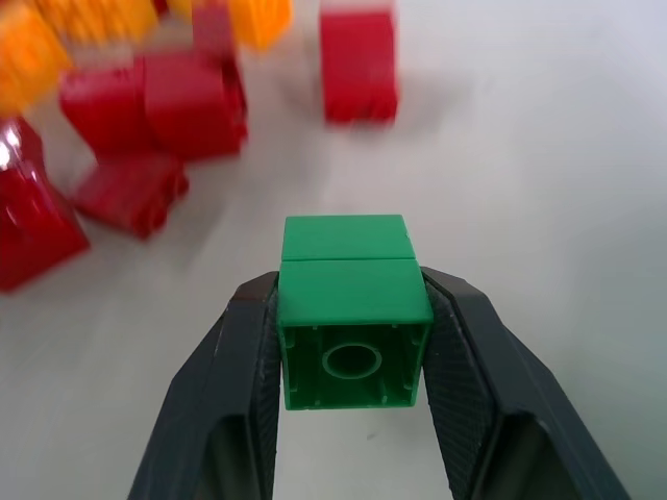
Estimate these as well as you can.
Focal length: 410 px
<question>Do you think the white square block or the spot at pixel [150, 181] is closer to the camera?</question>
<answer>I can't answer that: there isn't a white square block in the photo.</answer>
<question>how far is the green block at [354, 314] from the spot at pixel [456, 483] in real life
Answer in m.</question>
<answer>0.034 meters</answer>
